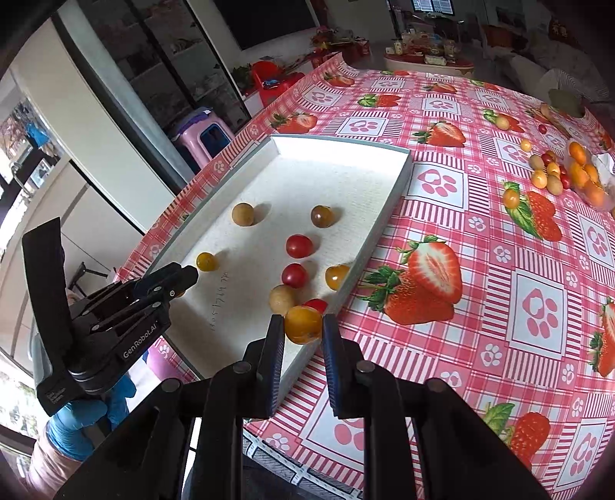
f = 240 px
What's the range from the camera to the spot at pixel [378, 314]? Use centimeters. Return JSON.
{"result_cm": 17.4}
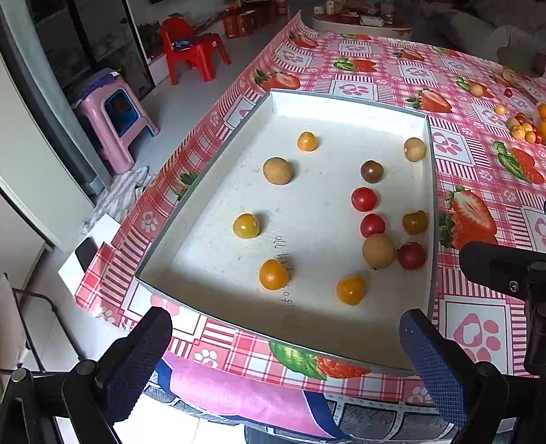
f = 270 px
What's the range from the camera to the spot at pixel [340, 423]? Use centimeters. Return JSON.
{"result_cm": 14.1}
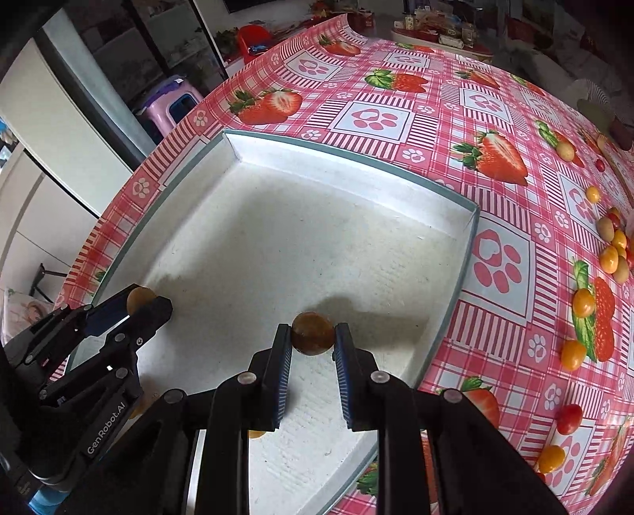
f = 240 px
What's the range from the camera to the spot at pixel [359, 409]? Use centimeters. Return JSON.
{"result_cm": 6.4}
